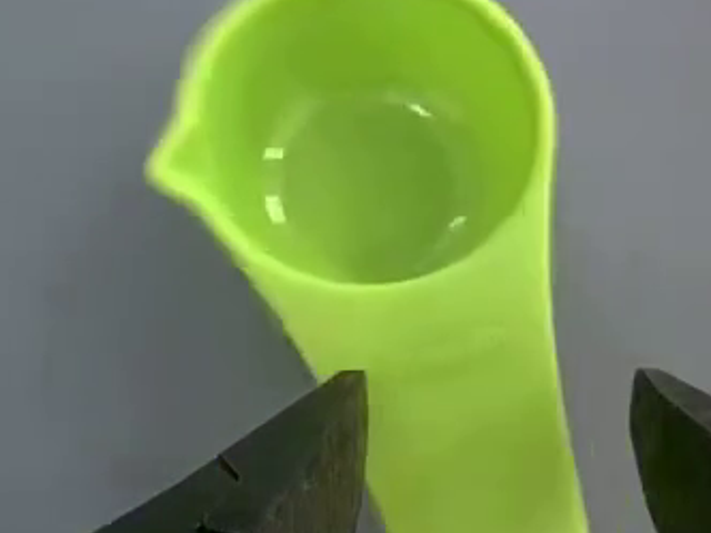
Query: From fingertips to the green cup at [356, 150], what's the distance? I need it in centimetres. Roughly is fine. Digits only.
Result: 7
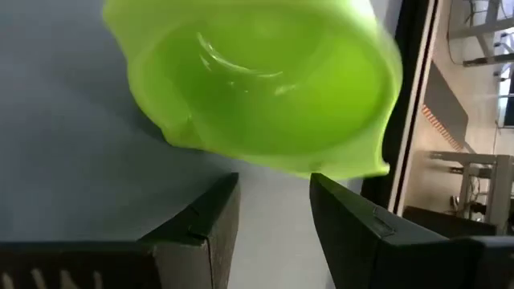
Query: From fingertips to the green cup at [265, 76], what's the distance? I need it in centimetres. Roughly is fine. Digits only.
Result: 5
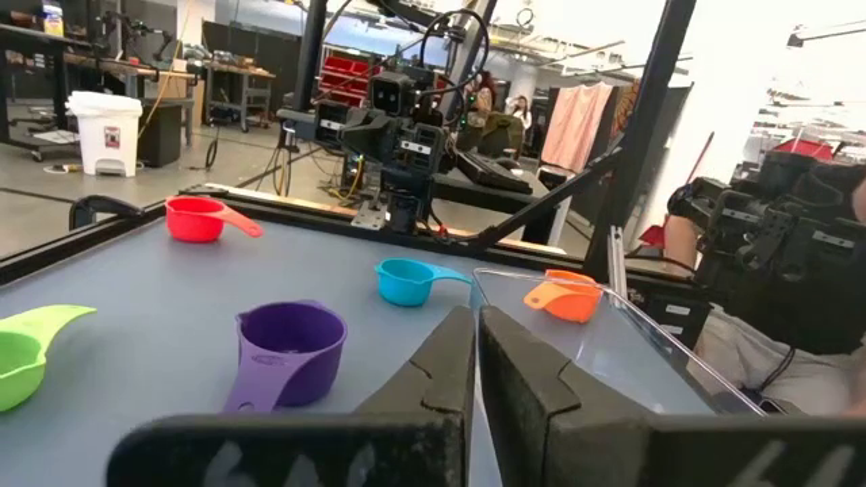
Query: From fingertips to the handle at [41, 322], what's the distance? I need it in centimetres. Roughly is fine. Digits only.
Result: 38
